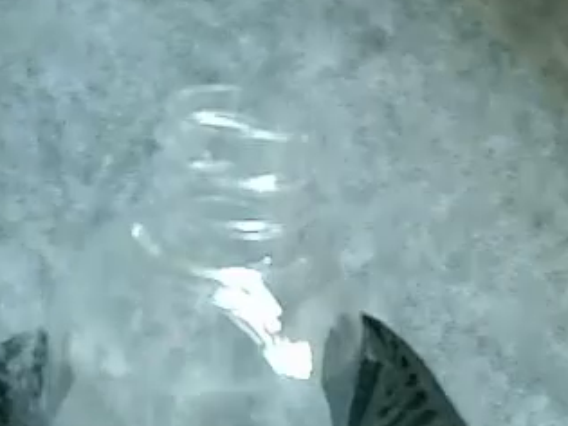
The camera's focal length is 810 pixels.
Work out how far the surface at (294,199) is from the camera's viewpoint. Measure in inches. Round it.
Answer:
7 inches.
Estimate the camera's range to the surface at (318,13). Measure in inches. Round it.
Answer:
8 inches.
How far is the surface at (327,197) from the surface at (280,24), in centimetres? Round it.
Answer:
4 centimetres.
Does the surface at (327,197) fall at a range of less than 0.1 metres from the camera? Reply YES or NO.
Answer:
NO.
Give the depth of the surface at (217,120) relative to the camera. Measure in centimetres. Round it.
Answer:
18 centimetres.
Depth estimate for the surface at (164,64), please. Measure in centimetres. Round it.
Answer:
19 centimetres.
